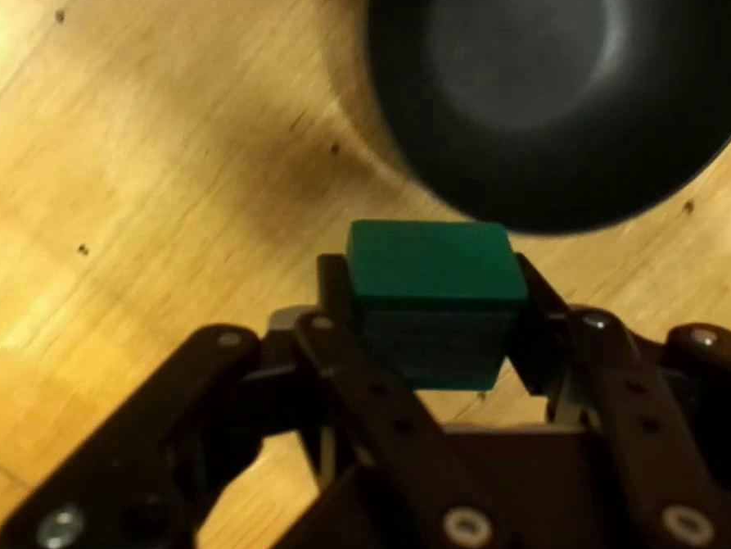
**Looking at the picture, what's the actual width of the green block at 437,259? No need to be exact.**
Around 4 cm across.

**Which is the more faraway one, the bowl at 576,165 or the green block at 437,259?**
Farther: the bowl

